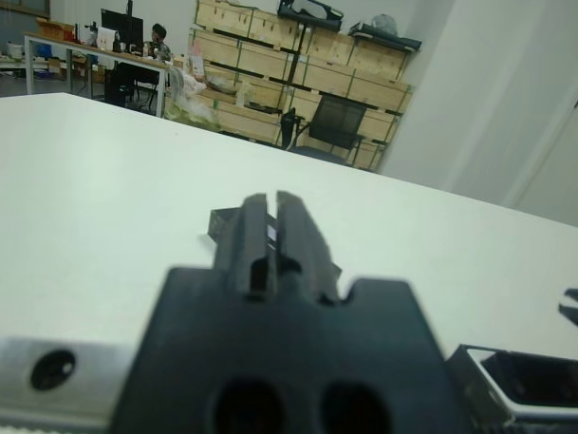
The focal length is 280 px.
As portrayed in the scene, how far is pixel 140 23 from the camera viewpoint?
3215 millimetres

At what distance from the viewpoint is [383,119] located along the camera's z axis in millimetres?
2872

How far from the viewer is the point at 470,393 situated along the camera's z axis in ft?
0.55

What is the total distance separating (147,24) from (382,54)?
9.196 feet

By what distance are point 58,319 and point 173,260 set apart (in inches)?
3.13

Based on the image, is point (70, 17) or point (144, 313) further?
point (70, 17)

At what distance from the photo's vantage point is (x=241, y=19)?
2646 mm

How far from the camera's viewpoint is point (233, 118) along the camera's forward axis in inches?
106.71

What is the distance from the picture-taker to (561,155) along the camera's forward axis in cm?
249.6

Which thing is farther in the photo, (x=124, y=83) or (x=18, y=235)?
(x=124, y=83)

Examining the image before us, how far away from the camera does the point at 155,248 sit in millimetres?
217

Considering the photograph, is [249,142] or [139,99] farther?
[139,99]

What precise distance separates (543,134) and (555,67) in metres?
0.54

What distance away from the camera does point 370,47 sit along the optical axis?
110.35 inches

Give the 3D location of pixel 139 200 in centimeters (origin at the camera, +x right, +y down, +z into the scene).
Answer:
(-15.3, -1.7, 27.7)

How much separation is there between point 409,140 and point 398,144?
102 mm

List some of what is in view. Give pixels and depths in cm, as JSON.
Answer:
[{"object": "open box", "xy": [476, 375], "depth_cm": 16.7}]

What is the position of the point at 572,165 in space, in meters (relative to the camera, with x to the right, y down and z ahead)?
(2.322, -0.420, 2.384)
